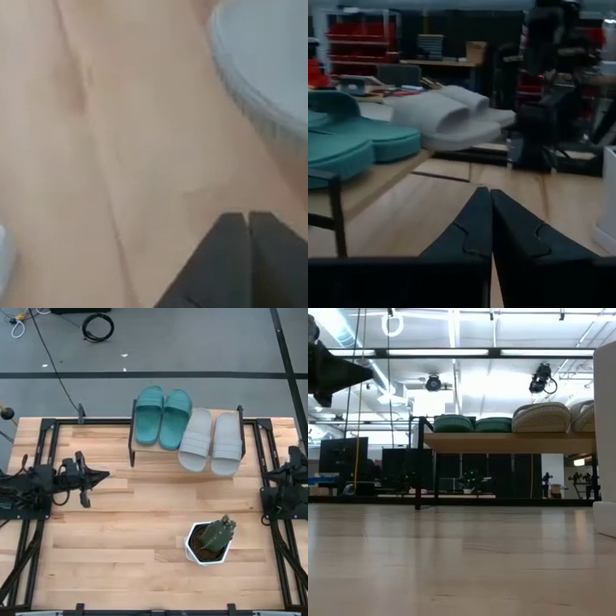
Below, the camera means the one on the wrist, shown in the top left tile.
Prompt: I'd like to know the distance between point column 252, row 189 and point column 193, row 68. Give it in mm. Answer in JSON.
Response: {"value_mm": 126}

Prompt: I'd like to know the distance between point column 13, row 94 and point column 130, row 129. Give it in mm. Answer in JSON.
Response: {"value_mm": 115}

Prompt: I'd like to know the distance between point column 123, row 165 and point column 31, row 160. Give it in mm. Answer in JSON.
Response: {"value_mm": 73}

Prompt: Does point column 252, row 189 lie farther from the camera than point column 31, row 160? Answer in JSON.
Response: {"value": false}

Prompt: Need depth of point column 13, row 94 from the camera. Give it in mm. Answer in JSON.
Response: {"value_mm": 497}

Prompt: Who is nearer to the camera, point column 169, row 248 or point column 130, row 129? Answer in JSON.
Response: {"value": "point column 169, row 248"}

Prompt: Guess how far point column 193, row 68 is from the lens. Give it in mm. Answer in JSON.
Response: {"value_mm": 469}

